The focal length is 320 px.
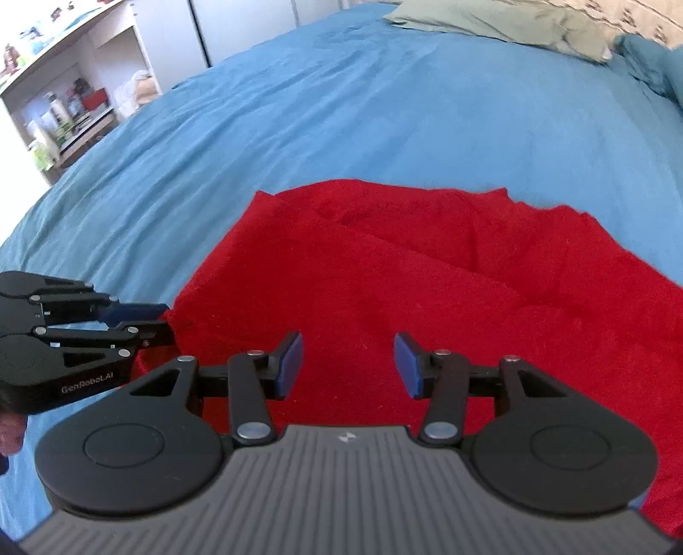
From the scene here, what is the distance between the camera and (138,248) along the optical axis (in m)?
0.273

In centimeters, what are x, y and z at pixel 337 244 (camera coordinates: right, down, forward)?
(-0.8, -2.2, 23.1)

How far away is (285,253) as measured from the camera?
22.6 centimetres

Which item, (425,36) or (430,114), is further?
(425,36)

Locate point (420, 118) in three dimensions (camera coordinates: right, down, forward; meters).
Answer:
(0.092, -0.200, 0.363)

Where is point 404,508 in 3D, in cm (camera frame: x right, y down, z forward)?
(0.9, 3.7, 4.0)

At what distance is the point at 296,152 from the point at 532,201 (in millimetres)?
252

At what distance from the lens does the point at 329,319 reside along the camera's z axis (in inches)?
7.94

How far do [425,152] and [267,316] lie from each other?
0.772 feet

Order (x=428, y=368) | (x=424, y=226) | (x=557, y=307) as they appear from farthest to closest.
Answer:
(x=424, y=226), (x=557, y=307), (x=428, y=368)

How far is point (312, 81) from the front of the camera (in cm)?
48.2

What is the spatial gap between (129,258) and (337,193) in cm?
21.8

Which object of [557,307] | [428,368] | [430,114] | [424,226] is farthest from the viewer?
[430,114]

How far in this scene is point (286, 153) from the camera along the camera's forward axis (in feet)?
1.109

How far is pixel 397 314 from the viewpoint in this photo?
0.200 m

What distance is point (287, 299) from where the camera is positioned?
210 millimetres

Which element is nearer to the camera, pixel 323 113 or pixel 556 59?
pixel 323 113

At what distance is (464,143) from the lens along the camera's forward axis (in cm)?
31.9

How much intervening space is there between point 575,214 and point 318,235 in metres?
0.226

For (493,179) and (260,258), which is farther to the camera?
(493,179)

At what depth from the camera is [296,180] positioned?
11.97 inches

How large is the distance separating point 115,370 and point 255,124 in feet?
1.216

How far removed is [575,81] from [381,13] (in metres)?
0.764
